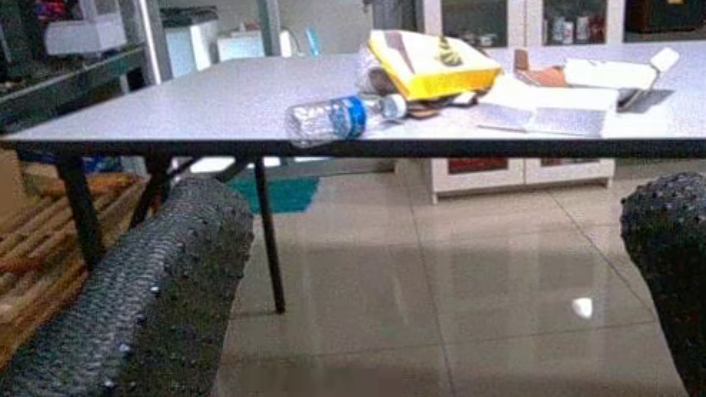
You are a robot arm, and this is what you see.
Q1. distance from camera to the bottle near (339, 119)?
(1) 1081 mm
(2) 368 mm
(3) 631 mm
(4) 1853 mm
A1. 3

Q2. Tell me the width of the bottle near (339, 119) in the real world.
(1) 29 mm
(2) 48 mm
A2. 2

